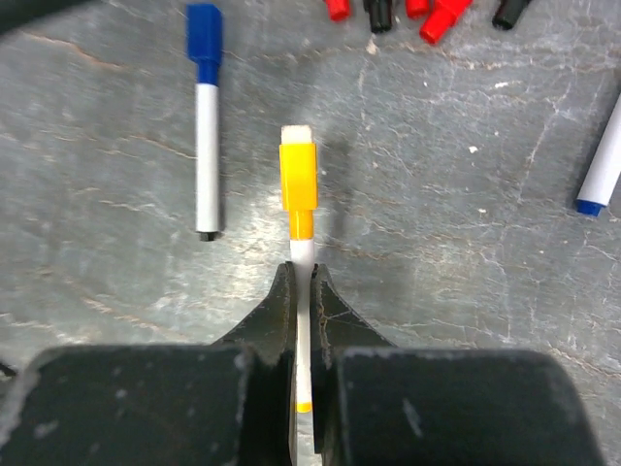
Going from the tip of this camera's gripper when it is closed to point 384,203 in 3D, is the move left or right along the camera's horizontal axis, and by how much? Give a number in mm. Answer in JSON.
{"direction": "right", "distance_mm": 34}

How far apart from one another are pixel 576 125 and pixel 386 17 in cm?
8.7

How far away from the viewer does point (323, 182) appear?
17.1 centimetres

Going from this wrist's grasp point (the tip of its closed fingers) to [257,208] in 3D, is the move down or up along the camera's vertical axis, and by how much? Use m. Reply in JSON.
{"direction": "up", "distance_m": 0.029}

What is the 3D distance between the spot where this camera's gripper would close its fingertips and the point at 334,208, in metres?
0.04

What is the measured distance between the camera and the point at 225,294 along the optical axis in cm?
18.7

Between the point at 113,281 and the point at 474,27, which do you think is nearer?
the point at 474,27

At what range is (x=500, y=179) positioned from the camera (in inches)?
6.16

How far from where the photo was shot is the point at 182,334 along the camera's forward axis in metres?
0.19

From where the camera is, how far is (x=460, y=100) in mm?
156

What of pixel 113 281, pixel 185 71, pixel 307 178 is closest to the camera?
pixel 307 178

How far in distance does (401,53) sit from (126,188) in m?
0.15

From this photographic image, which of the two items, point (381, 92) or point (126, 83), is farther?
point (126, 83)

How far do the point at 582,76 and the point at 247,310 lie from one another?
0.569ft

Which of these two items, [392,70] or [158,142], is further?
[158,142]

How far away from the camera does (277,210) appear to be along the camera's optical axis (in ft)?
0.58

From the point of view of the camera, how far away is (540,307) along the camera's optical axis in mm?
159

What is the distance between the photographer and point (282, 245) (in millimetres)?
178

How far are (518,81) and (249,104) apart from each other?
0.11 meters

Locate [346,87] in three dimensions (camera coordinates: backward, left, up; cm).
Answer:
(-16.5, -1.6, 6.4)

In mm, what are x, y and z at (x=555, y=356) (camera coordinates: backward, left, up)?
(-160, -104, -52)

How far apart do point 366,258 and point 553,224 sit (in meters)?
0.08

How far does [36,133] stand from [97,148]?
38 millimetres

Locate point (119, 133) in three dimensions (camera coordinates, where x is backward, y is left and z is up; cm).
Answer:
(-18.9, 9.6, 5.0)

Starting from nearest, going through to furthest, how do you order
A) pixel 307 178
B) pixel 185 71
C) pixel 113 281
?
pixel 307 178, pixel 185 71, pixel 113 281

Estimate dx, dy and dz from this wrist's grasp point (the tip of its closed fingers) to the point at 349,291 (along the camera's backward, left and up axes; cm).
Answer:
(-2.5, -2.0, -1.0)

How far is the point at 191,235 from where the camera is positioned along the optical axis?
18.7 cm
